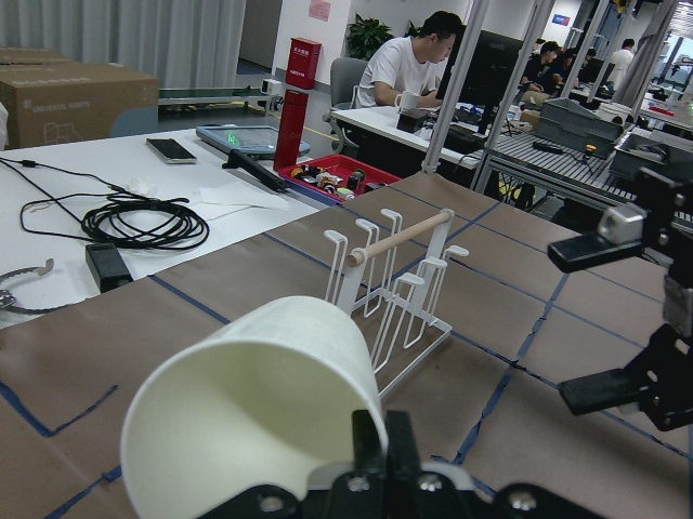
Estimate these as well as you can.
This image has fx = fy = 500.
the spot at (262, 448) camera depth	20.6 cm
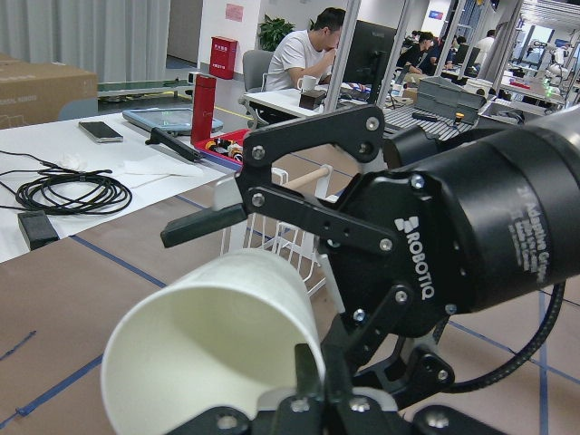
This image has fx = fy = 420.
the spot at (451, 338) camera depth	64.1 cm
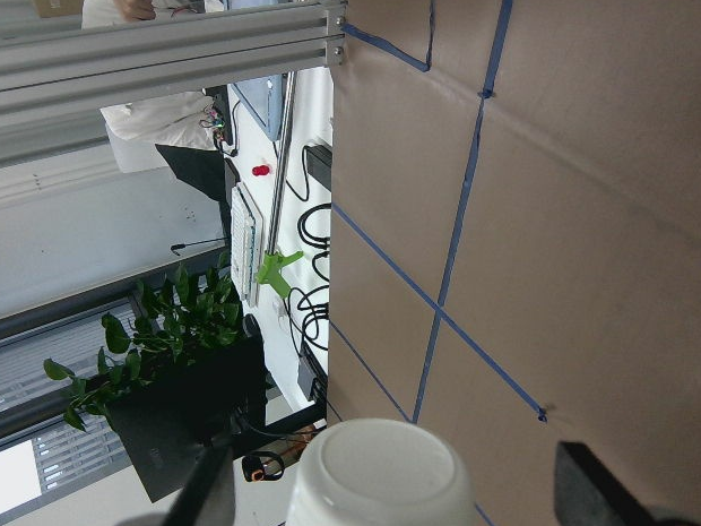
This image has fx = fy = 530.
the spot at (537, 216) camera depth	42.4 cm
